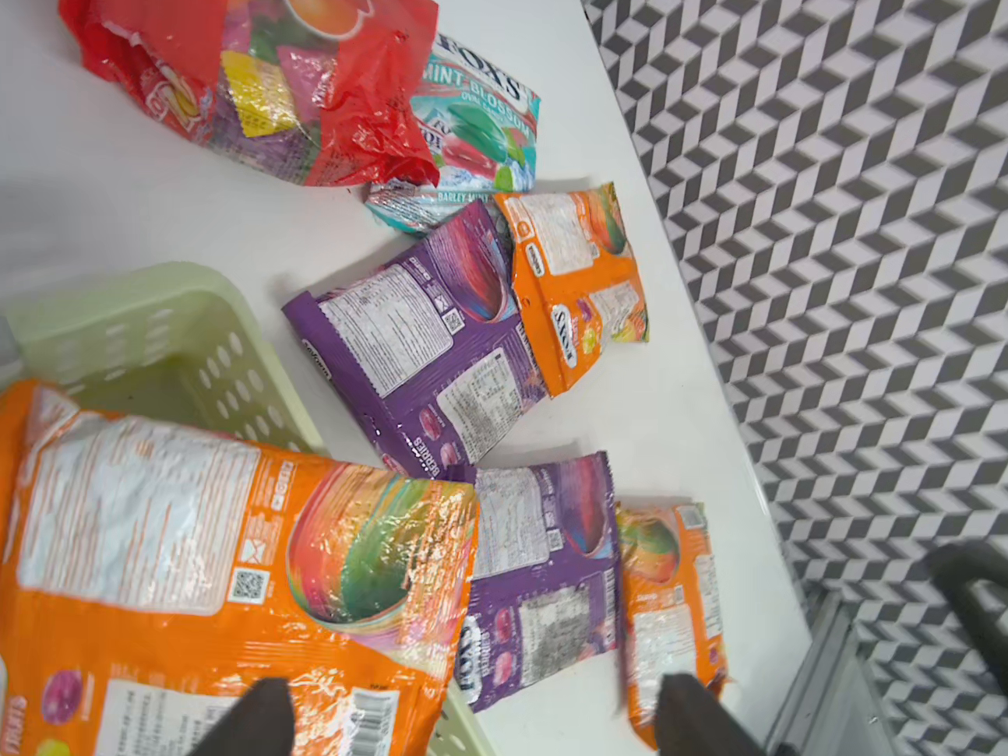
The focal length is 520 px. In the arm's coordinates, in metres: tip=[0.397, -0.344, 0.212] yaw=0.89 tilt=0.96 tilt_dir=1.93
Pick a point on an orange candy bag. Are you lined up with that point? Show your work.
Orange candy bag: at (184, 579)
Spot straight below the gripper: (254, 633)
Gap right in the picture ≈ -0.024 m
Gap up in the picture ≈ 0.017 m
Picture right, in the arm's axes = (cos(yaw), sin(yaw)) = (cos(0.89), sin(0.89)) = (0.629, 0.777)
Picture up, in the arm's axes = (-sin(yaw), cos(yaw)) = (-0.777, 0.629)
Move = gap right × picture right + gap up × picture up = -0.024 × (0.629, 0.777) + 0.017 × (-0.777, 0.629) = (-0.028, -0.008) m
Target = tip + move = (0.397, -0.344) + (-0.028, -0.008) = (0.369, -0.352) m
Distance to move = √((-0.028)² + (-0.008)²) = 0.029 m
Lined up (within 0.02 m)? 0.029 ≥ 0.02, so no
